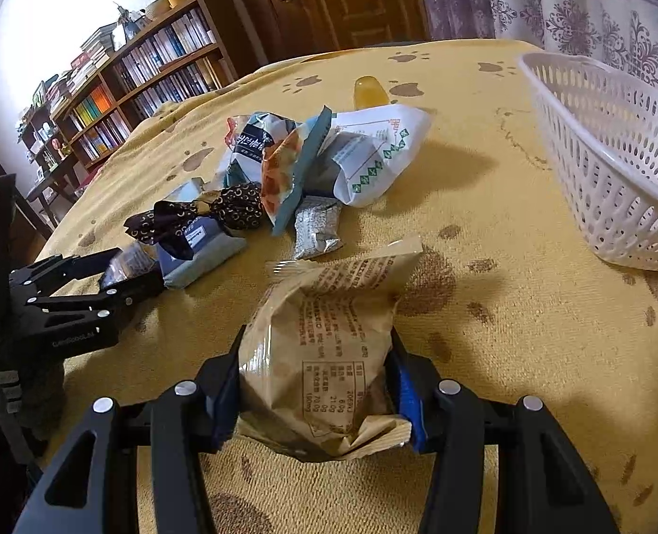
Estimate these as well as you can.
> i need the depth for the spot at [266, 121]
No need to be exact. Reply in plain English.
0.19 m, roughly.
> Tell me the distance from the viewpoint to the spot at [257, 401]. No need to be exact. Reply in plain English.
Estimated at 0.08 m.
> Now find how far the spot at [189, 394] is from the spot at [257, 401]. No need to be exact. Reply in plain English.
My estimate is 0.02 m.
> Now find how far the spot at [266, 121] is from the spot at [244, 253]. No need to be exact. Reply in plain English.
Around 0.10 m.
